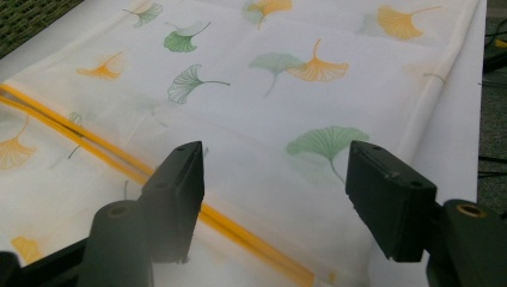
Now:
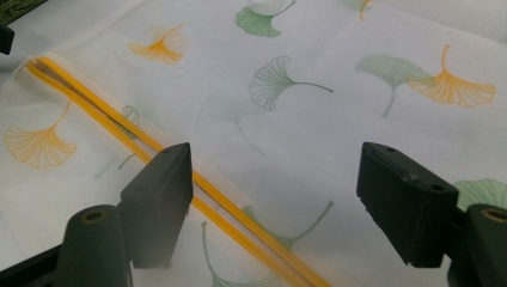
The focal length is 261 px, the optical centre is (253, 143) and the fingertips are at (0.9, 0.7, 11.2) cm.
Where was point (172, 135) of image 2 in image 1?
[108, 129]
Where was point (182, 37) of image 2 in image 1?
[121, 61]
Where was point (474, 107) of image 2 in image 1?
[331, 80]
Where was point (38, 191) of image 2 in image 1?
[6, 186]
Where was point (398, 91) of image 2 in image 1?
[279, 77]
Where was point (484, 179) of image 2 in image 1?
[329, 127]
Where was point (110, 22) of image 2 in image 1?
[62, 54]
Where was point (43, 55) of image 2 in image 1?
[2, 82]
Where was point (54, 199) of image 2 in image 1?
[19, 189]
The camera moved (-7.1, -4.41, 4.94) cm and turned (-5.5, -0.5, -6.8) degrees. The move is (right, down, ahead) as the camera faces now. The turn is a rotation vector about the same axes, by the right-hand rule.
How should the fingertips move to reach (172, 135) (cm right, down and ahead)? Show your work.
Same point in image 1: (108, 129)
Lens distortion: small
With the camera's turn undone = (108, 129) rotated by (5.5, 0.5, 6.8) degrees = (113, 87)
Disparity in x = 113 - 172 = -59 px
Pixels from centre = 113 - 253 = -140 px
Depth = (focal length * move right - pixels from centre * move ahead) / disparity = (261 * (-7.1) - (-140) * 4.94) / (-59) = (-1853.1 - (-691.6)) / (-59) = -1161.5 / (-59) = 19.7 cm
Right of the camera = (x - centre x) * depth / focal length = (172 - 253) * 19.7 / 261 = -6.1 cm
Down from the camera = (y - centre y) * depth / focal length = (135 - 143) * 19.7 / 261 = -0.6 cm
Offset = (right, down, depth) - fingertips = (-6.1, -0.6, 19.7) - (0.9, 0.7, 11.2) = (-7.0, -1.3, 8.5) cm
Between the fingers? no
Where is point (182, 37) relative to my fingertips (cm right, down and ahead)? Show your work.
Same point in image 1: (121, 61)
Lens distortion: small
With the camera's turn undone = (121, 61) rotated by (5.5, 0.5, 6.8) degrees = (131, 17)
Disparity in x = 131 - 182 = -51 px
Pixels from centre = 131 - 253 = -122 px
Depth = (focal length * move right - pixels from centre * move ahead) / disparity = (261 * (-7.1) - (-122) * 4.94) / (-51) = (-1853.1 - (-602.68)) / (-51) = -1250.42 / (-51) = 24.5 cm
Right of the camera = (x - centre x) * depth / focal length = (182 - 253) * 24.5 / 261 = -6.7 cm
Down from the camera = (y - centre y) * depth / focal length = (37 - 143) * 24.5 / 261 = -10.0 cm
Offset = (right, down, depth) - fingertips = (-6.7, -10.0, 24.5) - (0.9, 0.7, 11.2) = (-7.6, -10.7, 13.3) cm
Between the fingers? no
